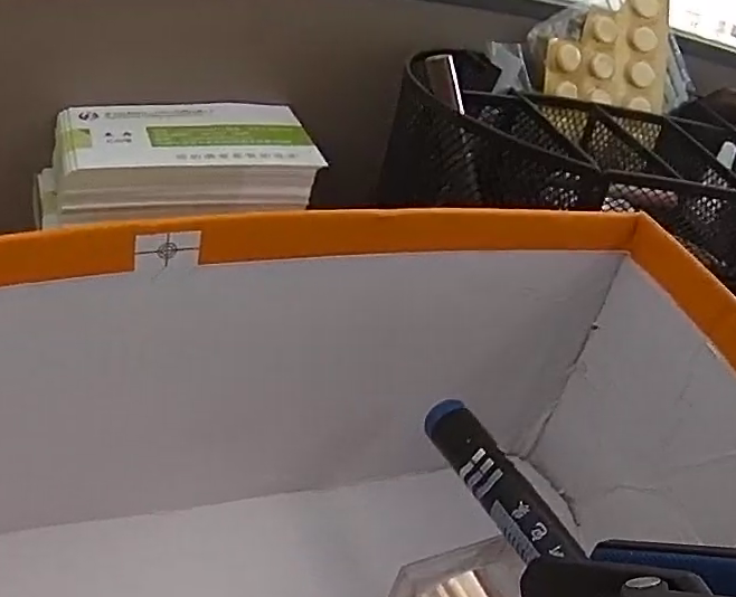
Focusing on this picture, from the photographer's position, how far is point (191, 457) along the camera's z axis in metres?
0.232

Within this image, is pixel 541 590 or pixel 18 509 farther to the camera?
pixel 18 509

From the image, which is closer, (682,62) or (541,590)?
(541,590)

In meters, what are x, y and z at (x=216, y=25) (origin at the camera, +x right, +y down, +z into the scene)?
(-0.055, -0.110, 0.316)

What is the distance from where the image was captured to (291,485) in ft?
0.850

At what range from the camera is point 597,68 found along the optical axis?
14.36 inches

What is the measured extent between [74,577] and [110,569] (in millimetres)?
11

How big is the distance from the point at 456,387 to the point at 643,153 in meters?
0.137

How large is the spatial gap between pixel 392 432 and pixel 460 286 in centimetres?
5.7

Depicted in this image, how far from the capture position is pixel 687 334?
9.15 inches

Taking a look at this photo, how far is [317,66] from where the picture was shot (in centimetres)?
34.0

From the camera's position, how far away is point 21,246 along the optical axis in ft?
0.563

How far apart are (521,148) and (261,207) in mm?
97

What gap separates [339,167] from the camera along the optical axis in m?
0.367

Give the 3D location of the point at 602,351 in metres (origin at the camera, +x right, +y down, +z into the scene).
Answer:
(0.076, 0.014, 0.264)

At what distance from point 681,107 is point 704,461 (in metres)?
0.226

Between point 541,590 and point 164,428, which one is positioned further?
point 164,428

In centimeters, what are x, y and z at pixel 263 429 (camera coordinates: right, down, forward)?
(-3.0, 3.8, 23.6)

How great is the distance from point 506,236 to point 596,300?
0.165ft

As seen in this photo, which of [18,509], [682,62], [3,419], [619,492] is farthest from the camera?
[682,62]

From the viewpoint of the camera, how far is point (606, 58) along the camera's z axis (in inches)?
14.40

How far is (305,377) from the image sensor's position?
0.751 feet

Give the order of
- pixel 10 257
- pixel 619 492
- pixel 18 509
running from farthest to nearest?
pixel 619 492
pixel 18 509
pixel 10 257
